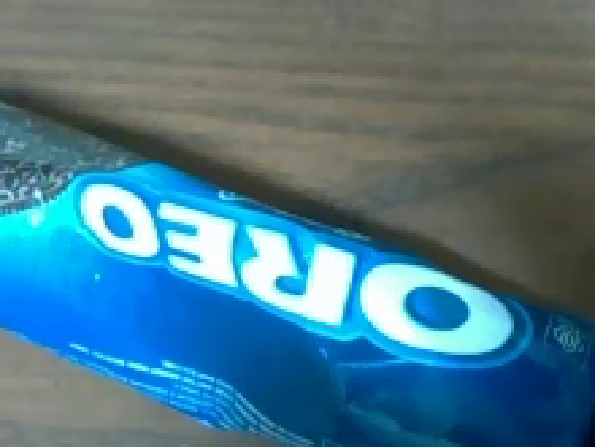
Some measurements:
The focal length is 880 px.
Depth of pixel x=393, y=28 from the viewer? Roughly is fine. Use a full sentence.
The camera is separated from pixel x=393, y=28 by 23 centimetres.

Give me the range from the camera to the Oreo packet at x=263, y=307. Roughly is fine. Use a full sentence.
The distance from the camera to the Oreo packet at x=263, y=307 is 17 centimetres.

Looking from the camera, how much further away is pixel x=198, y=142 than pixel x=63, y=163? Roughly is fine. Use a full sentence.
Along the viewing axis, pixel x=198, y=142 lies beyond pixel x=63, y=163 by 4 centimetres.

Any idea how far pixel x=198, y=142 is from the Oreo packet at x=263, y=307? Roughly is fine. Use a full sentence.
The Euclidean distance from pixel x=198, y=142 to the Oreo packet at x=263, y=307 measures 7 centimetres.

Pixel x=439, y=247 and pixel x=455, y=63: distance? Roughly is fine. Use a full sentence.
Taking depth into account, pixel x=439, y=247 and pixel x=455, y=63 are 5 centimetres apart.

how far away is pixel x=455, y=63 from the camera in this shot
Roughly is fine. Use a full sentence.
The distance between the lens and pixel x=455, y=63 is 22 centimetres.

